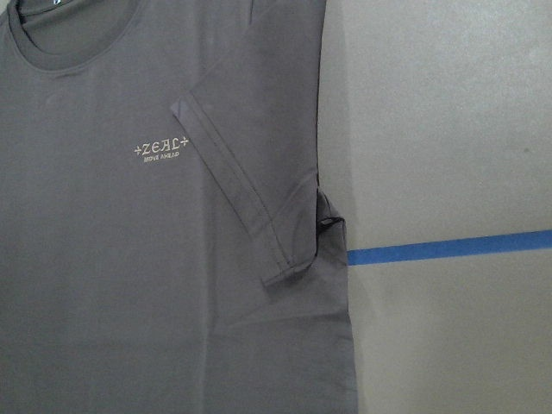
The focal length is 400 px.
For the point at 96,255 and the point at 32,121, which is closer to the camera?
the point at 96,255

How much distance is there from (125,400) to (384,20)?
1.127 ft

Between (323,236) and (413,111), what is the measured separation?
0.101 m

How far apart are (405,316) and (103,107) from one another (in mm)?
311

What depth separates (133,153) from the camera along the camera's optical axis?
345mm

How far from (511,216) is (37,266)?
0.389 m

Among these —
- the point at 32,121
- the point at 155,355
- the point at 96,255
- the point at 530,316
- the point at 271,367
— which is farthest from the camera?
the point at 32,121

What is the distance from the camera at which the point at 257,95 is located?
30.6cm

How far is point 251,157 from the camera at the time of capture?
0.979ft

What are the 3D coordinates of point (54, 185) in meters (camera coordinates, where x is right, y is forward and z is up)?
(-0.210, 0.377, 0.020)

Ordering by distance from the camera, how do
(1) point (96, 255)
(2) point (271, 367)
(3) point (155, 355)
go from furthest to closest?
(1) point (96, 255)
(3) point (155, 355)
(2) point (271, 367)

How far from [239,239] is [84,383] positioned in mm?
183

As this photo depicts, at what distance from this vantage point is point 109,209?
34.7 centimetres

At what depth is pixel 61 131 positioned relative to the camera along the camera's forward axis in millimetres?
384

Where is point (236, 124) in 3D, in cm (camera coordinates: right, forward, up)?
(-3.1, 30.8, 6.3)

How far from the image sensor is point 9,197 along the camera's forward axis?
399 mm

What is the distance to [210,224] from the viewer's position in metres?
0.306

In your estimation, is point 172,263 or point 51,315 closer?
point 172,263

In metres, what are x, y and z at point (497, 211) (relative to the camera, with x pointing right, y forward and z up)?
(0.129, 0.234, -0.004)

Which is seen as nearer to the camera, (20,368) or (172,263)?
(172,263)

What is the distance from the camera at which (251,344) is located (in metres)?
0.279

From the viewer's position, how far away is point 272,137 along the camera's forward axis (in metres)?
0.295

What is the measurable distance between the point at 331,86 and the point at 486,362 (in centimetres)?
20.1
